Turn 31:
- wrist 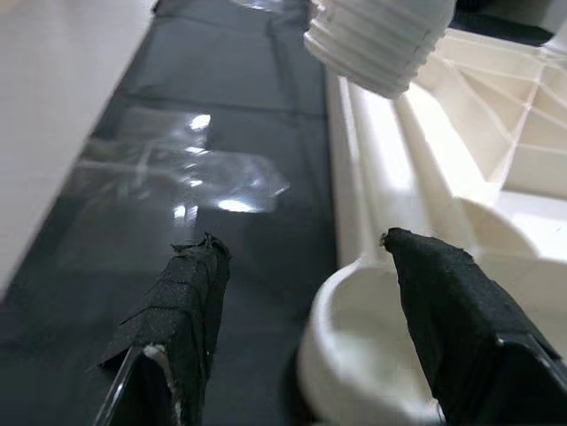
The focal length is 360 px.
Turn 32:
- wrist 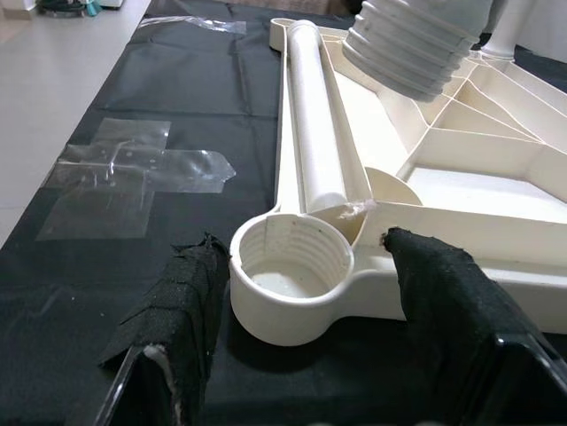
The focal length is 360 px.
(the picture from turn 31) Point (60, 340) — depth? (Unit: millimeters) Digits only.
127

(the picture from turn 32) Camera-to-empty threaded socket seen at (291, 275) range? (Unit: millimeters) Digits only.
165

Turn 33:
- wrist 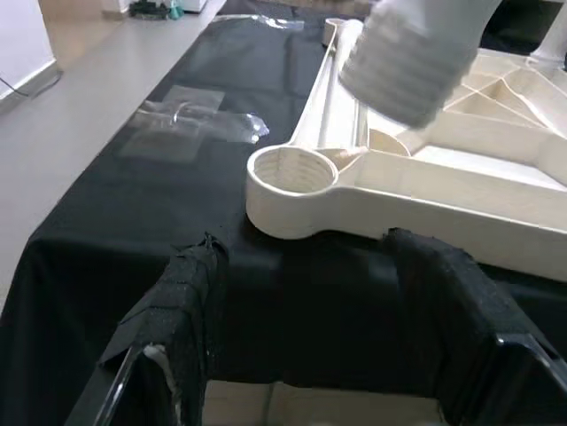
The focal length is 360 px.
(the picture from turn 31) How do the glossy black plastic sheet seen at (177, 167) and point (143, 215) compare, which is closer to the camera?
point (143, 215)

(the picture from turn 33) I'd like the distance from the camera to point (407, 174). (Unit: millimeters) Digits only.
220

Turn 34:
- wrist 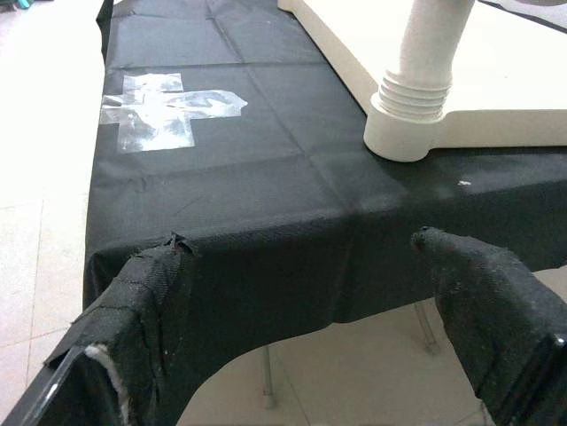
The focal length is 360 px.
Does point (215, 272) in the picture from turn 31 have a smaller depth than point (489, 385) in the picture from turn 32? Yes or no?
no

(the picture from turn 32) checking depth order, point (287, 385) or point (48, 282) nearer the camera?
point (287, 385)

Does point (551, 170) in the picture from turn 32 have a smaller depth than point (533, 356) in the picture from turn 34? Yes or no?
no

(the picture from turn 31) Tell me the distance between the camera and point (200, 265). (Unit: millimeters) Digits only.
81

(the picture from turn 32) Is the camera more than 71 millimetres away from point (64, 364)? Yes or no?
yes

